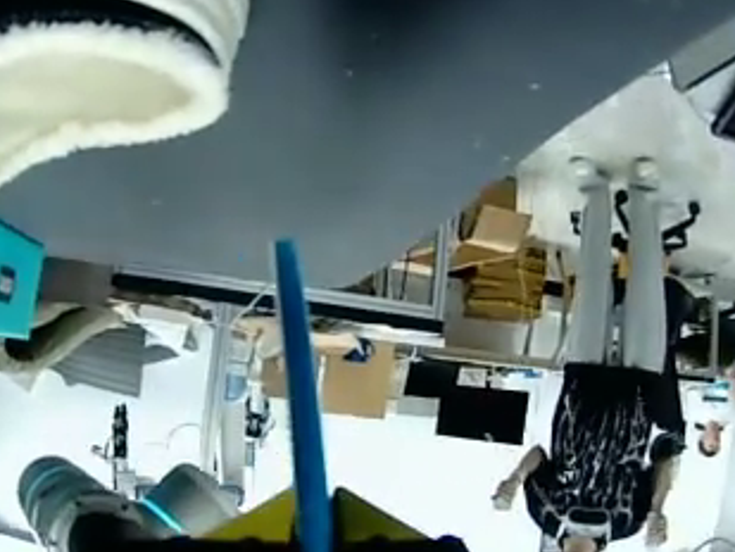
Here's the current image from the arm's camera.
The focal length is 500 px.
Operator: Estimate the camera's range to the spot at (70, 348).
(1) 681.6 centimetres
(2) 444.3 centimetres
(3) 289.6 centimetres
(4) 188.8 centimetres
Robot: (4)
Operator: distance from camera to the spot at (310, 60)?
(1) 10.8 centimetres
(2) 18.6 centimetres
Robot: (2)
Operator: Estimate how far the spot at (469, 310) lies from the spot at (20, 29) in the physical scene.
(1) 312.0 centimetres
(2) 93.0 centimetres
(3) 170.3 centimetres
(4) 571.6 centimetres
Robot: (1)
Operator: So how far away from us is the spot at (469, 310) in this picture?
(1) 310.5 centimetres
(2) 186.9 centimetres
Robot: (1)
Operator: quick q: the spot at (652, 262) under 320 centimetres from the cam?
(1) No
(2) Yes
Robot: (2)
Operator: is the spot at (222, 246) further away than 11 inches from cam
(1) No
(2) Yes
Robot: (2)
